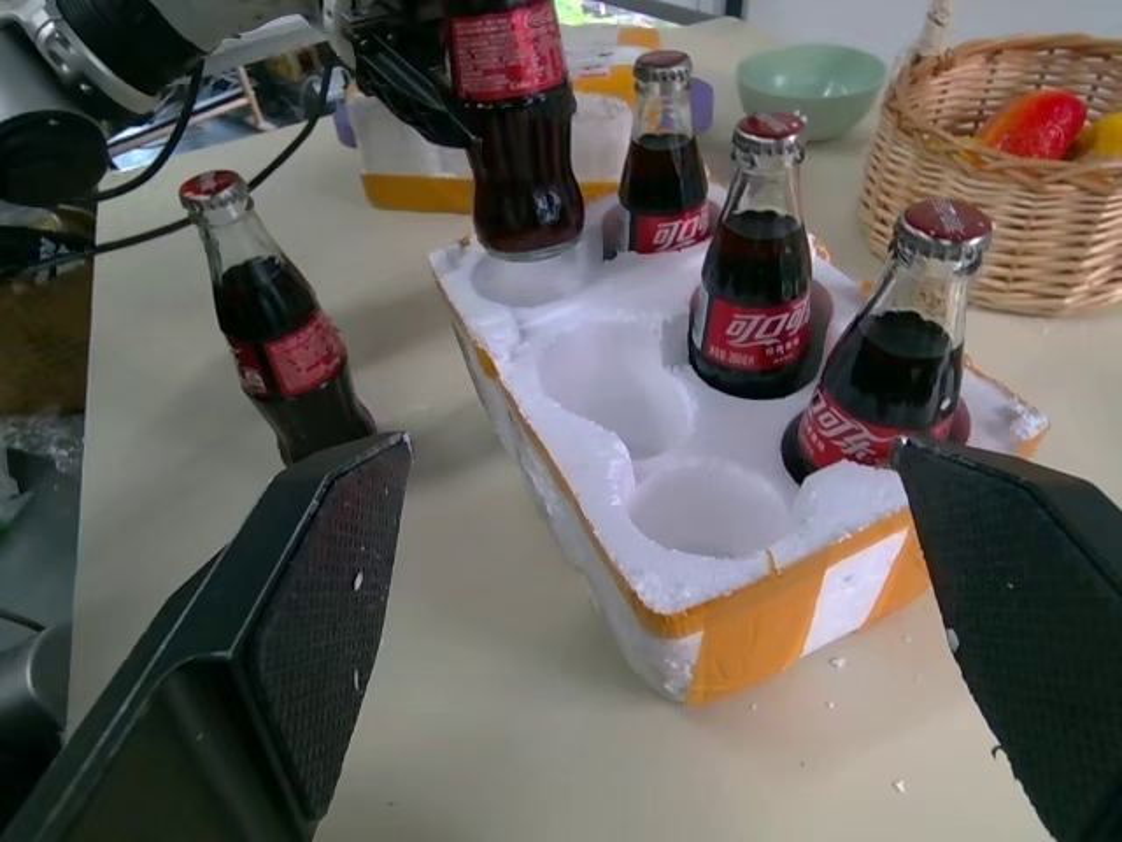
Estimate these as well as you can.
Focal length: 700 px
1. How long is the labelled bottle located at <749, 307> in mm? Leave out the unit.
119
2. Check whether the labelled bottle located at <749, 307> measures more than 100 mm from side to side. Yes or no?
no
3. From the camera, how far is the taped box located at <723, 569> in mm? Leave out the unit.
225
